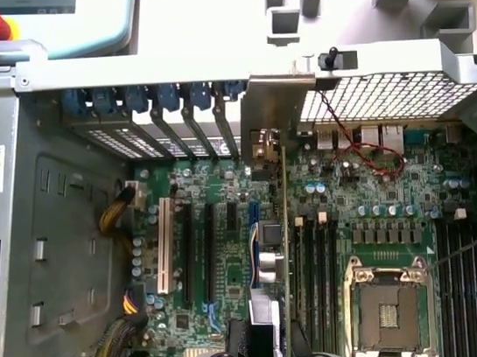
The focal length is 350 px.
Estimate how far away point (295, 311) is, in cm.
30.4
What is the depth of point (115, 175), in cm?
31.0
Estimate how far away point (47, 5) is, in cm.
34.6
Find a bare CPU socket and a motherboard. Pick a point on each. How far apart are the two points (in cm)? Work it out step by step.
Bare CPU socket: pixel (387, 316), depth: about 29.8 cm
Motherboard: pixel (396, 206), depth: about 30.6 cm
Difference across the image: about 9.6 cm
Depth difference = 30.6 - 29.8 = 0.8 cm
Total distance = sqrt(difference across the image^2 + depth difference^2) = sqrt(9.6^2 + 0.8^2) = 9.6 cm
